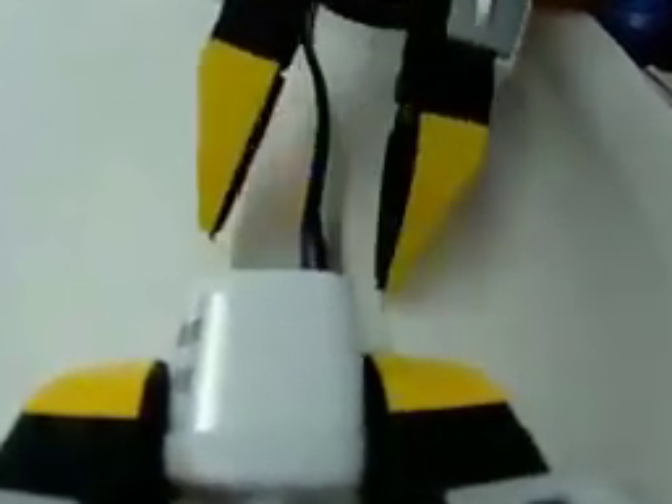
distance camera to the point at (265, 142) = 20.1 centimeters
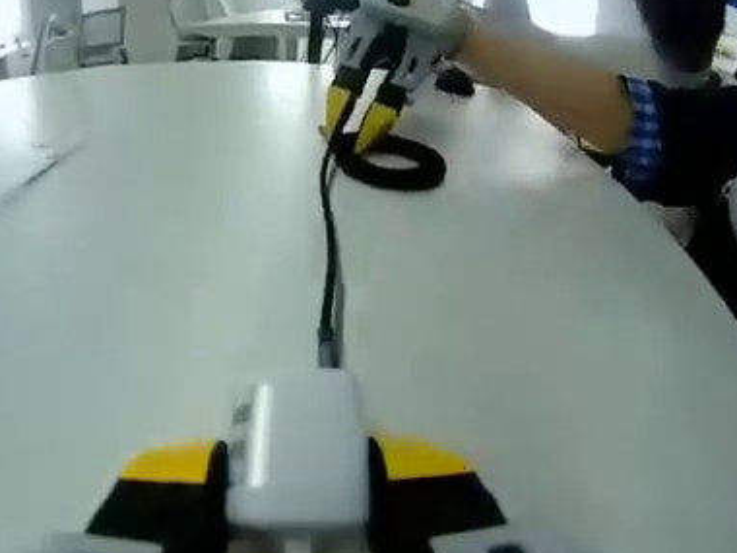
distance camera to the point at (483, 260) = 22.8 centimeters
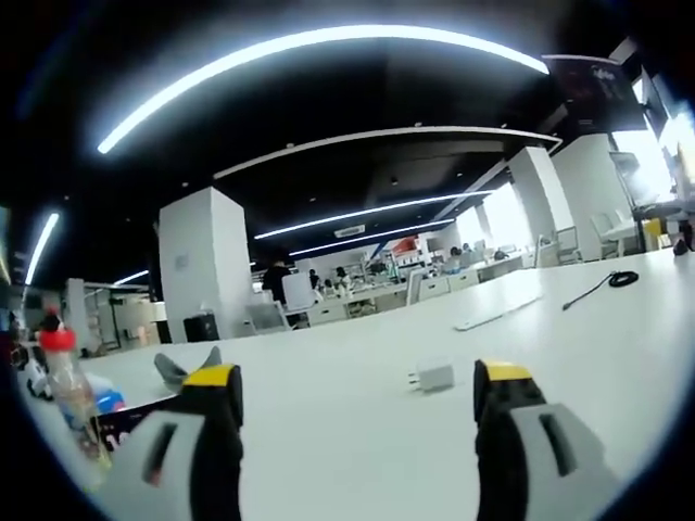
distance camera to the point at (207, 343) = 102.5 centimeters
